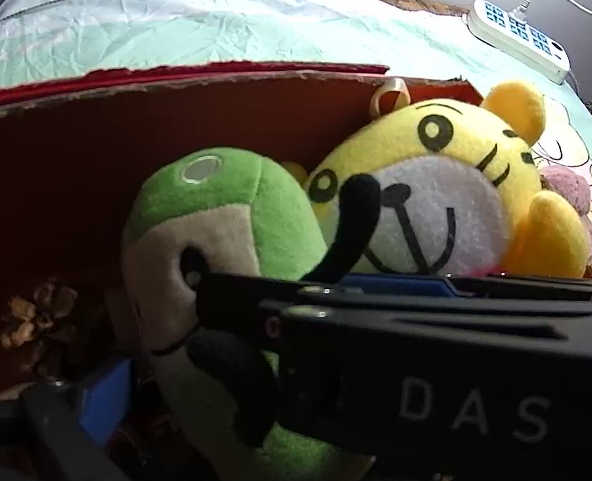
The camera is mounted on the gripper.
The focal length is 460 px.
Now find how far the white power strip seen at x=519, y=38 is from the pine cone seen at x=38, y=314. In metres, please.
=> 0.674 meters
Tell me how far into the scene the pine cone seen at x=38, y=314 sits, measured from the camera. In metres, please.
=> 0.182 meters
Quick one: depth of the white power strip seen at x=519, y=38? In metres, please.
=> 0.567 meters
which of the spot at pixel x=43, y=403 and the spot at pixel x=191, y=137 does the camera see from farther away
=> the spot at pixel x=191, y=137
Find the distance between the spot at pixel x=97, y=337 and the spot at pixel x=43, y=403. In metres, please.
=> 0.113 meters
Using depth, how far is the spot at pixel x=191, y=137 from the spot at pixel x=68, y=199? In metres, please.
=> 0.060 meters
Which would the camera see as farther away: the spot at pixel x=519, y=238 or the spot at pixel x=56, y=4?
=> the spot at pixel x=56, y=4
